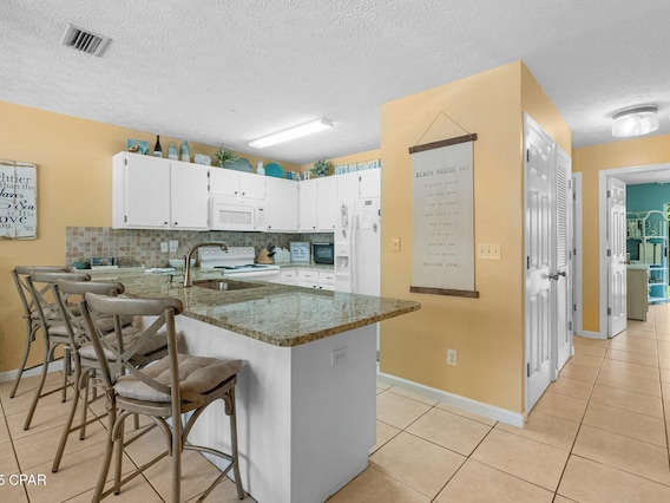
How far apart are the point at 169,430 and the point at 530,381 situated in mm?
2334

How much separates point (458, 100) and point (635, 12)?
1.03 metres

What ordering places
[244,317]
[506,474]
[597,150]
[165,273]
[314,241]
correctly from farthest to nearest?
[314,241], [597,150], [165,273], [506,474], [244,317]

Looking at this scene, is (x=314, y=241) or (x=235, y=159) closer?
(x=235, y=159)

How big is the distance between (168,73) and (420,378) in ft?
9.90

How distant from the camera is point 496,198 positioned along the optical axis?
2446 millimetres

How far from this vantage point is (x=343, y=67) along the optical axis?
249 centimetres

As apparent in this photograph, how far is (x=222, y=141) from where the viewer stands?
428cm

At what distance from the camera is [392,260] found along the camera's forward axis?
304 cm

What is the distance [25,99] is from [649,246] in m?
9.53

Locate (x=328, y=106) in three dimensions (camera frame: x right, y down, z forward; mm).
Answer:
(-58, -1310, 3196)

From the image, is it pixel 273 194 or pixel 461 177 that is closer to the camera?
pixel 461 177

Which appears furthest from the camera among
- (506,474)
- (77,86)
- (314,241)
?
(314,241)

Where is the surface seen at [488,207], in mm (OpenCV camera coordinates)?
(1088, -313, 2479)

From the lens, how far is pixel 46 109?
329 centimetres

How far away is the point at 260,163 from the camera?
4831 millimetres

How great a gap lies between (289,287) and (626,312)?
5.66 m

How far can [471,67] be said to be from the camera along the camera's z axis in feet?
8.04

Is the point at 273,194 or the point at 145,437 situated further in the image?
the point at 273,194

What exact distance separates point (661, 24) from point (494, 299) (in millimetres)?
1840

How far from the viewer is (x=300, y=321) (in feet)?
4.61

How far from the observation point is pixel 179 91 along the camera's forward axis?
290cm

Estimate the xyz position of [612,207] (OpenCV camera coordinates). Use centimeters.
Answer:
(348, -56, 439)
